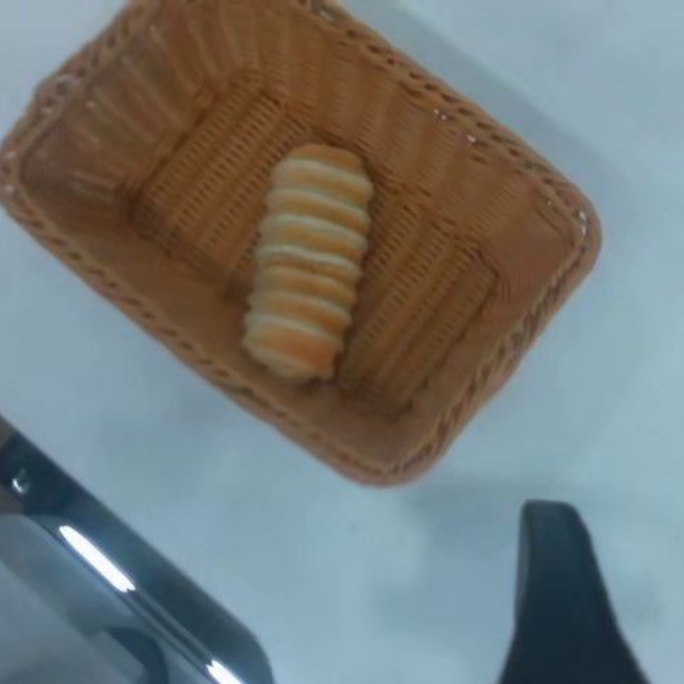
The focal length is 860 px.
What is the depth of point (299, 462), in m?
0.543
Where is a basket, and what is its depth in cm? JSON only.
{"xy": [134, 167], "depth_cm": 55.2}
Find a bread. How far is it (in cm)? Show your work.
Location: (315, 227)
Endpoints: (290, 381), (327, 147)
Size in pixels = √((327 - 290)² + (381 - 147)²) = 237 px
Actual size ≈ 14.7 cm
Distance from the camera = focal length × actual size / size in pixels = 860 × 14.7 / 237 = 53.3 cm
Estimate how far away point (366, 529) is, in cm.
53.5
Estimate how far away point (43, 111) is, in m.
0.482
